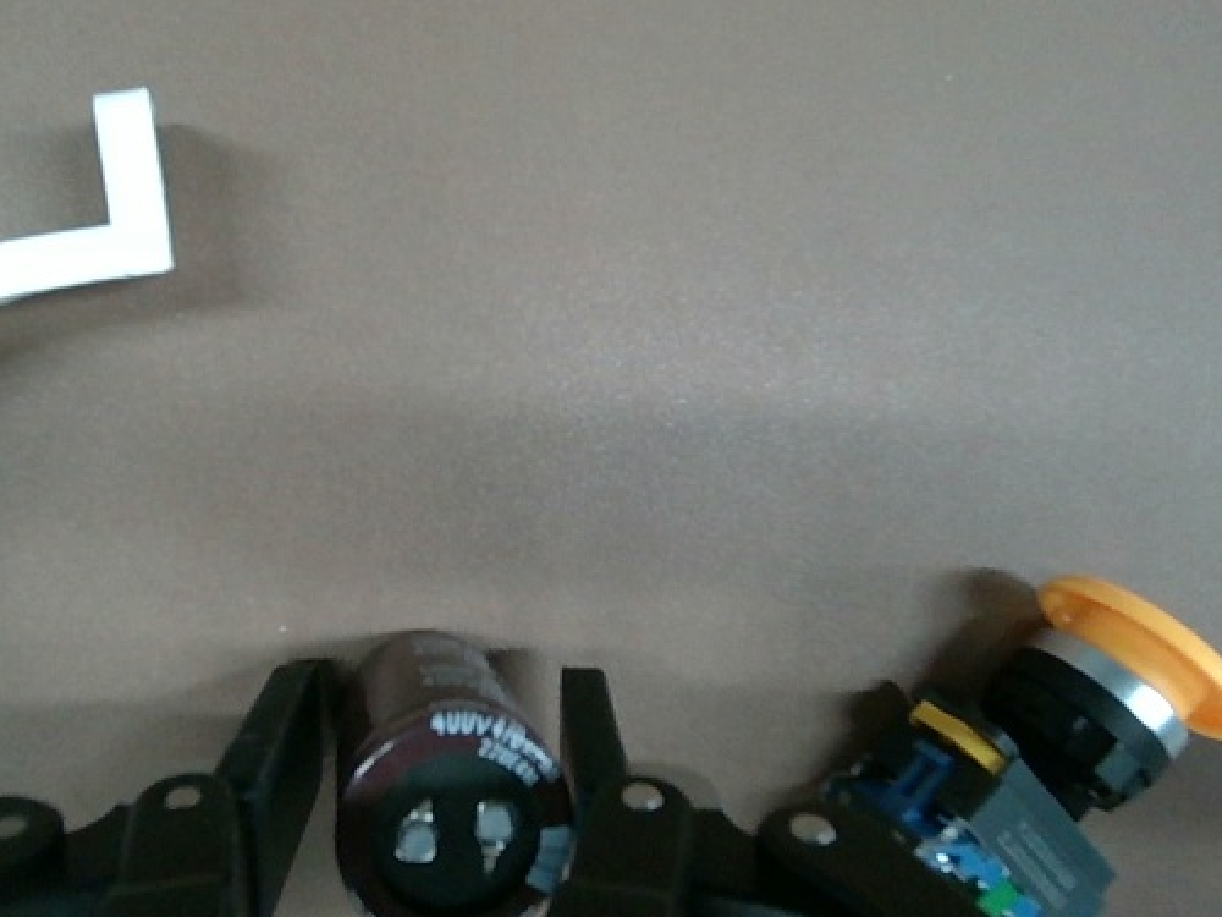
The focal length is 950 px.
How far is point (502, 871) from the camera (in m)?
0.12
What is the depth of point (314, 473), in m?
0.15
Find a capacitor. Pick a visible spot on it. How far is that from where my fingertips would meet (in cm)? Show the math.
Where the fingertips would meet: pixel (437, 755), depth: about 16.4 cm
Capacitor: pixel (450, 788), depth: about 11.9 cm
Forward = object depth - fingertip depth = 11.9 - 16.4 = -4.5 cm
Right of the fingertips: about 0.5 cm
Down from the fingertips: about -1.3 cm
Total distance = sqrt(forward^2 + right^2 + down^2) = sqrt((-4.5)^2 + 0.5^2 + (-1.3)^2) = 4.7 cm
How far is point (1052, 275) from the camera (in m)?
0.19
